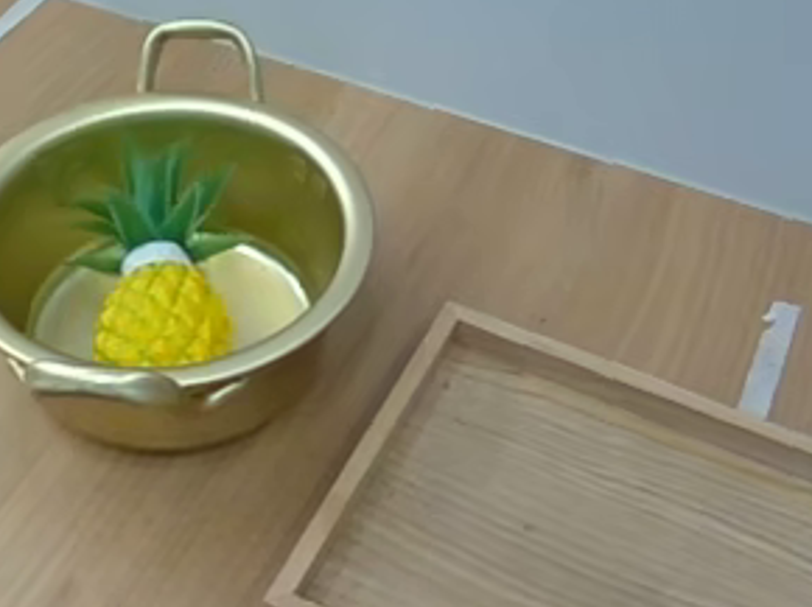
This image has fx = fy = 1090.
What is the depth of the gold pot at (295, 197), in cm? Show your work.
True span: about 15.9 cm
Edges: (56, 118), (293, 398)
Apparent span = sqrt((293 - 56)^2 + (398 - 118)^2) = 367 px
Depth = focal length * true span / apparent span = 1090 * 15.9 / 367 = 47.2 cm
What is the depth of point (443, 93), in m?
0.569
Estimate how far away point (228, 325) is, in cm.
42.5
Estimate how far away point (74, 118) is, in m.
0.466
